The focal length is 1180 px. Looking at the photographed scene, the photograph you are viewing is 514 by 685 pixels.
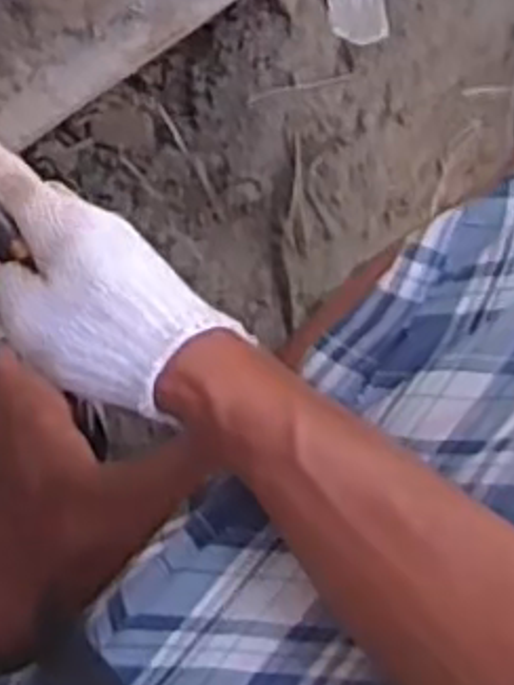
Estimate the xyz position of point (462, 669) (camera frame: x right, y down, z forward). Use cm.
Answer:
(7.5, 11.8, 44.5)

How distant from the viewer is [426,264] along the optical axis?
1.698 feet

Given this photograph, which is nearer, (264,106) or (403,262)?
(403,262)

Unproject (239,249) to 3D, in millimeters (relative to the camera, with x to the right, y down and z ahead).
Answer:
(-12, -63, 800)

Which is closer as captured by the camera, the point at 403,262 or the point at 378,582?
the point at 378,582

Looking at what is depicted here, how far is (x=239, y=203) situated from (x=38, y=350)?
303mm

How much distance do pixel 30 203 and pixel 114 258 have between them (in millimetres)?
49

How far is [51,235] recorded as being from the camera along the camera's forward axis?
52.8 centimetres

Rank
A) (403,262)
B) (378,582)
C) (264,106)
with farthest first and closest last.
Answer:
(264,106) > (403,262) > (378,582)

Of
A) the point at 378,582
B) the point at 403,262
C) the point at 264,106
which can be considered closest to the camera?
the point at 378,582

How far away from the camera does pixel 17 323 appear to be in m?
0.519

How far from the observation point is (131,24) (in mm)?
670

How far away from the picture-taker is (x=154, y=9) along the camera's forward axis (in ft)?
2.194

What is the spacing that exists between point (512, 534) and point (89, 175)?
415 mm

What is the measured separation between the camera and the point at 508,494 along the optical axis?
1.663 feet

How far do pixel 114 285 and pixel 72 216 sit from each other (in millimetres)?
44

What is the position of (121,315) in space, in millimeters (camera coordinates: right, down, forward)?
(-59, -12, 510)

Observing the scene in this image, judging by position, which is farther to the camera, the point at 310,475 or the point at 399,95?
the point at 399,95

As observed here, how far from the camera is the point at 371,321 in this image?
1.729 feet

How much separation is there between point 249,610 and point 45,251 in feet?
0.592

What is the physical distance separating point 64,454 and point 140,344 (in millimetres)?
189

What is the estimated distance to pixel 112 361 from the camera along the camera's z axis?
1.664ft

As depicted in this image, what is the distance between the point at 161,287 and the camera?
1.717 feet
